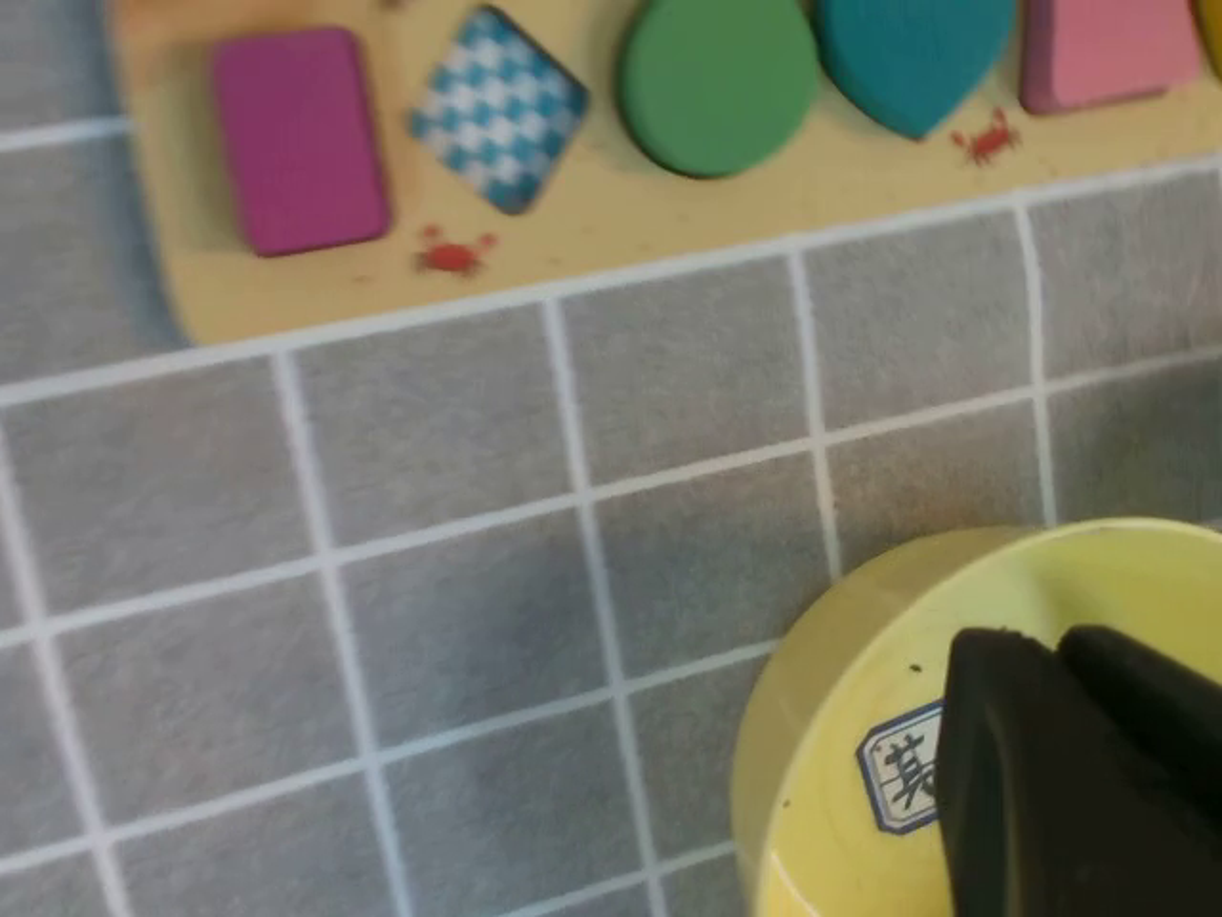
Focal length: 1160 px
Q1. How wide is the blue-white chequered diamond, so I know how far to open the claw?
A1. 25 millimeters

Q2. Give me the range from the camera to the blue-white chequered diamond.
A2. 196 millimeters

